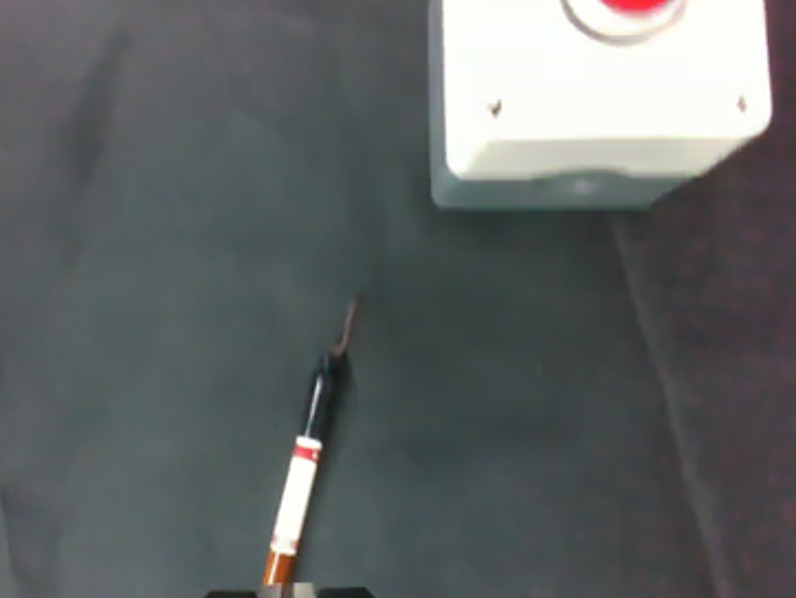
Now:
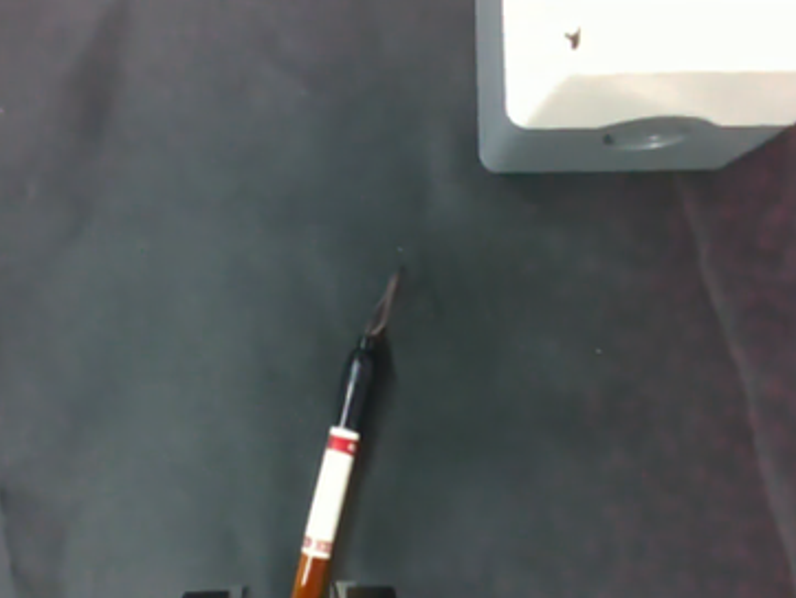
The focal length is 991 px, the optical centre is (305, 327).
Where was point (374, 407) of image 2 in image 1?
[336, 418]
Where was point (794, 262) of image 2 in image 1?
[713, 291]
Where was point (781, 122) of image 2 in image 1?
[692, 170]
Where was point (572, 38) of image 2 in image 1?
[494, 109]
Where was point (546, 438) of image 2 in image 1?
[489, 449]
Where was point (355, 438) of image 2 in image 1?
[318, 447]
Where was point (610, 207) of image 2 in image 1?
[548, 241]
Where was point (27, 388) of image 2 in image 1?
[25, 402]
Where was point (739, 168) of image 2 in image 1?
[664, 206]
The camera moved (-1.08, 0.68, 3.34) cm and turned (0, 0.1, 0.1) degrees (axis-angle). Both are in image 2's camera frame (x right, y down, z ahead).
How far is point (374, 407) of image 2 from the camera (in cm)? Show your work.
In image 1: (336, 418)
Lens distortion: small
Without the rotation = (336, 418) rotated by (0, -0.1, -0.1) degrees = (334, 418)
Disparity in x = 334 - 374 = -40 px
Pixels from centre = 334 - 305 = 29 px
Depth = (focal length * move right - pixels from centre * move ahead) / disparity = (991 * (-1.08) - 29 * 3.34) / (-40) = (-1070.28 - 96.86) / (-40) = -1167.14 / (-40) = 29.2 cm
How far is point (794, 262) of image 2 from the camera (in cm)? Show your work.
In image 1: (713, 291)
Lens distortion: small
Without the rotation = (713, 291) rotated by (0, -0.1, -0.1) degrees = (711, 290)
Disparity in x = 711 - 794 = -83 px
Pixels from centre = 711 - 305 = 406 px
Depth = (focal length * move right - pixels from centre * move ahead) / disparity = (991 * (-1.08) - 406 * 3.34) / (-83) = (-1070.28 - 1356.04) / (-83) = -2426.32 / (-83) = 29.2 cm
